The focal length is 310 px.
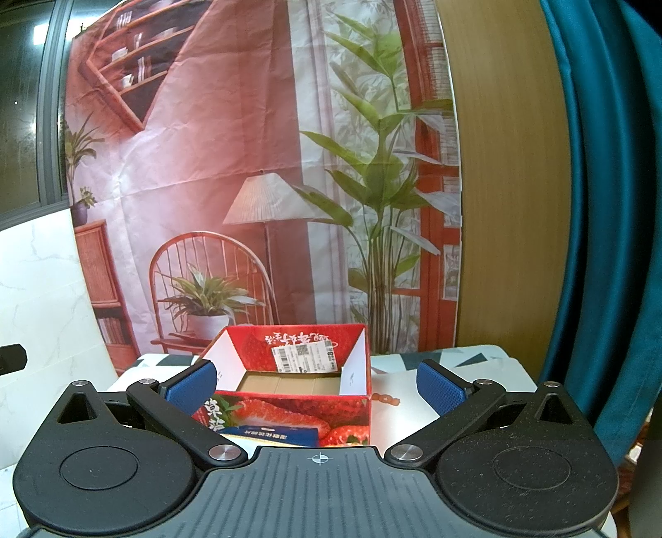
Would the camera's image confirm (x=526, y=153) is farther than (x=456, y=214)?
No

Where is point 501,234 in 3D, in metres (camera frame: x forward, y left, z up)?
(0.647, -0.447, 0.134)

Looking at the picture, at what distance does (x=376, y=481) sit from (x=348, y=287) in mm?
771

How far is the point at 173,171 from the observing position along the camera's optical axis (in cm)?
75.4

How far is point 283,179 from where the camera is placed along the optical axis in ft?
2.406

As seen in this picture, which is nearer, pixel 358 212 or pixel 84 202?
pixel 358 212

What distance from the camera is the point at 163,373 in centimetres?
72.0

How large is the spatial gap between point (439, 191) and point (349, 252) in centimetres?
27.8

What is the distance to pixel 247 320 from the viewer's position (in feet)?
2.913

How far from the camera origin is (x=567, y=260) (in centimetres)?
52.0

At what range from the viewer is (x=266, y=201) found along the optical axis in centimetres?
75.7

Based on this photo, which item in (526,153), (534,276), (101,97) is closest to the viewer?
(526,153)

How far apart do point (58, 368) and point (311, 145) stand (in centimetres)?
134.7

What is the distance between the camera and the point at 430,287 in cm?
77.9

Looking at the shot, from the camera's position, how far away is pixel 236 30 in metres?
0.589

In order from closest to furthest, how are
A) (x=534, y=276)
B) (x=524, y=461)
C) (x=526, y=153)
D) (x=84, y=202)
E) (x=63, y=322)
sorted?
(x=524, y=461)
(x=526, y=153)
(x=534, y=276)
(x=84, y=202)
(x=63, y=322)

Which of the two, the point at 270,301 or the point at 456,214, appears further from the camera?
the point at 270,301

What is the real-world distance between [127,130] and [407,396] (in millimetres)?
1042

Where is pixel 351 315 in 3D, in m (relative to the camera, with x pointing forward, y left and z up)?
(0.843, -0.094, -0.073)

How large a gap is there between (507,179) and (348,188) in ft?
1.287

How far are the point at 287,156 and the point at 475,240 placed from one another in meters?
0.516

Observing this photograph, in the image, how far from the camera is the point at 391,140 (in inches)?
26.31

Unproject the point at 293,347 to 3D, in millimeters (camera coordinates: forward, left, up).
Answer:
(647, 50, -122)
